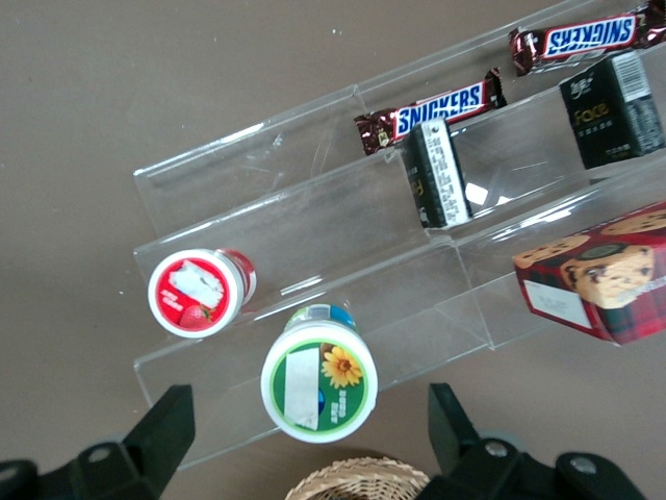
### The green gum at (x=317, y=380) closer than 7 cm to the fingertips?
yes

